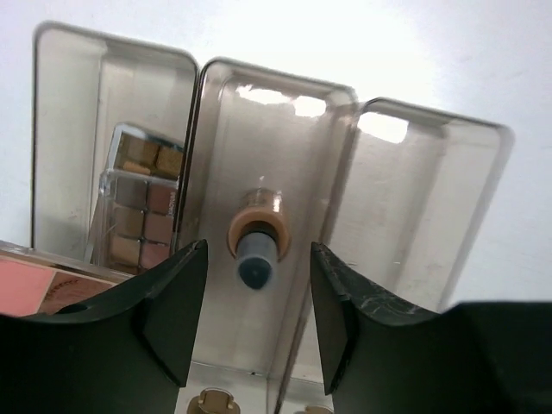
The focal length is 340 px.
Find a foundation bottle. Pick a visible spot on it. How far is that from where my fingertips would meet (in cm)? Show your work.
Where the fingertips would meet: at (257, 248), depth ≈ 14.9 cm
Foundation bottle: at (256, 246), depth ≈ 15.7 cm
Forward = object depth - fingertip depth = 15.7 - 14.9 = 0.8 cm
Right of the fingertips ≈ -0.1 cm
Down from the fingertips ≈ 0.0 cm
Straight-line distance = √(forward² + right² + down²) = √(0.8² + (-0.1)² + 0.0²) = 0.8 cm
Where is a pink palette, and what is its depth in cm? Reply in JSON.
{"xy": [29, 289], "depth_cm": 18.5}
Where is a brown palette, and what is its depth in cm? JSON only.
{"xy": [142, 202], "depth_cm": 22.1}
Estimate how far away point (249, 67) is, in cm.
21.5
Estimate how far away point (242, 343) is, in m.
0.273
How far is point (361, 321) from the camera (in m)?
0.065
